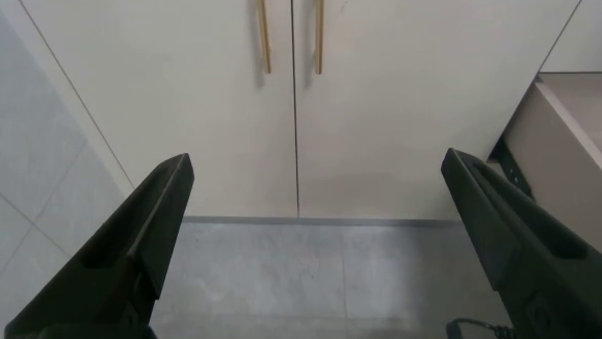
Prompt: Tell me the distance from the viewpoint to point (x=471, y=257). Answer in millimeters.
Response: 915 mm.

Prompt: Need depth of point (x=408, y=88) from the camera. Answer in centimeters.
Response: 58.9 cm.

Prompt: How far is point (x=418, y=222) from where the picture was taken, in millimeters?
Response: 982 mm.

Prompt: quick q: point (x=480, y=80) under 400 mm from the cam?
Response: Nope.

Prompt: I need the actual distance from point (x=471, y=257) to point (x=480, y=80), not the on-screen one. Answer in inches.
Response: 21.0 in.

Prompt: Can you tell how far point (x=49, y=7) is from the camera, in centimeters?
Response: 48.3 cm.

